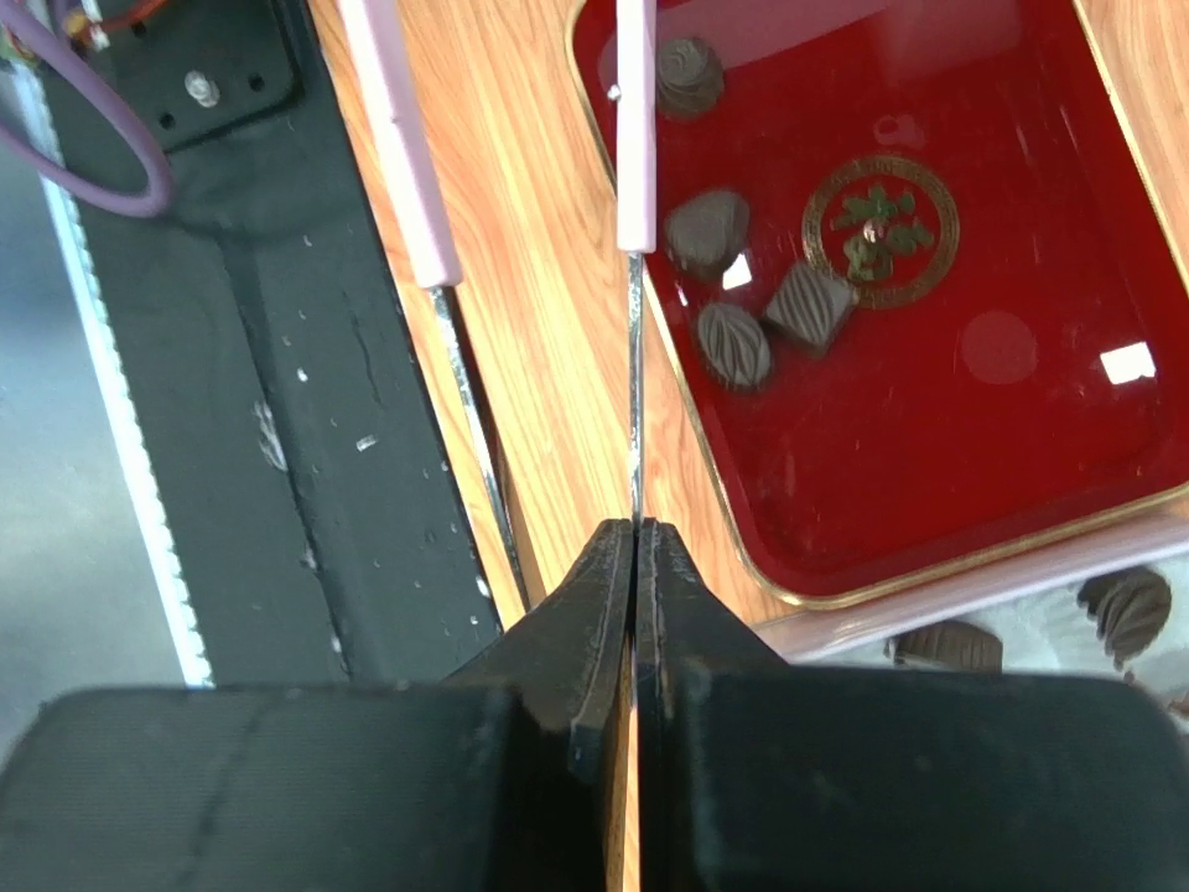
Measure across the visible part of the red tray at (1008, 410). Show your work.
Actual size ≈ 17.1 cm
Edge pixels: (667, 337), (1138, 172)
Size in pixels = √((1138 - 667)² + (337 - 172)²) = 499 px
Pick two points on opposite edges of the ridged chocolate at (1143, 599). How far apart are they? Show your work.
Actual size ≈ 2.7 cm
Edge pixels: (1098, 626), (1168, 585)
Size in pixels = √((1168 - 1098)² + (626 - 585)²) = 81 px
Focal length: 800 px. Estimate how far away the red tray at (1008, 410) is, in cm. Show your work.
Depth = focal length · actual size / size in pixels = 800 · 17.1 / 499 = 27.4 cm
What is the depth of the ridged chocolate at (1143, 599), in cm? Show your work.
Depth = focal length · actual size / size in pixels = 800 · 2.7 / 81 = 26.7 cm
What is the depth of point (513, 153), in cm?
30.7
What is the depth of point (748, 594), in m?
0.292
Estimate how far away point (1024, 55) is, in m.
0.282
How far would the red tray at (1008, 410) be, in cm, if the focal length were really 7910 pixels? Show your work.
Depth = focal length · actual size / size in pixels = 7910 · 17.1 / 499 = 271.1 cm
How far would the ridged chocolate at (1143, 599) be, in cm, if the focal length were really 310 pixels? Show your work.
Depth = focal length · actual size / size in pixels = 310 · 2.7 / 81 = 10.3 cm
